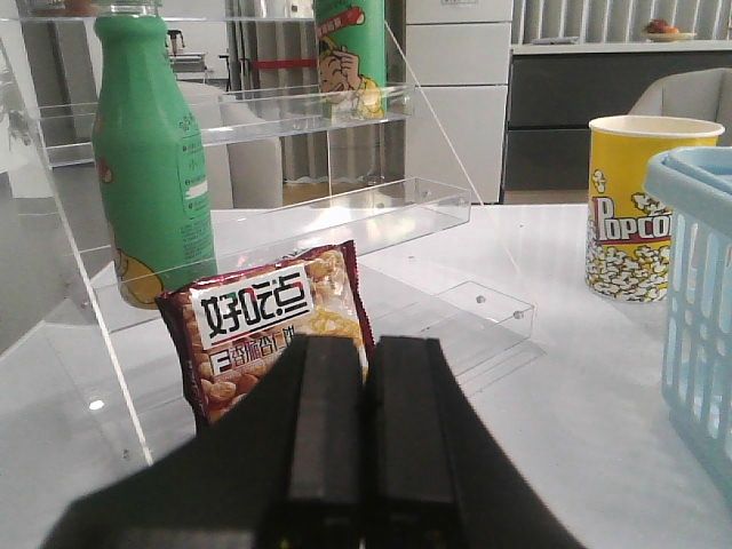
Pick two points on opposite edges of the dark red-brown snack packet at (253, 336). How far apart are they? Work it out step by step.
Physical size ≈ 13.4 cm
Edges: (179, 359), (361, 304)
Size in the image = √((361 - 179)² + (359 - 304)²) = 190 px
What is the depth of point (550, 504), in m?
0.343
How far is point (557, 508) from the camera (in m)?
0.340
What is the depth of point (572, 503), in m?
0.343
